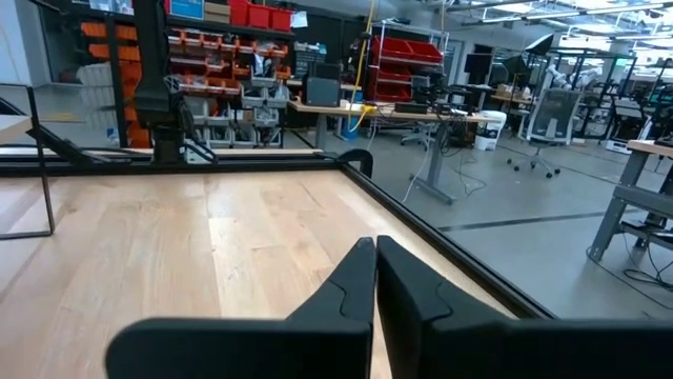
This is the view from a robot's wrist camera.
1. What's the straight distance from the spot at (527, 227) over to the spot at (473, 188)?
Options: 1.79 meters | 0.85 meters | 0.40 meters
0.85 meters
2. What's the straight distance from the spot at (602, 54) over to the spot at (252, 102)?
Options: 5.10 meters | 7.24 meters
5.10 meters
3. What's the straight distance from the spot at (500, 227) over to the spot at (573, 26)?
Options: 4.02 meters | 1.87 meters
4.02 meters
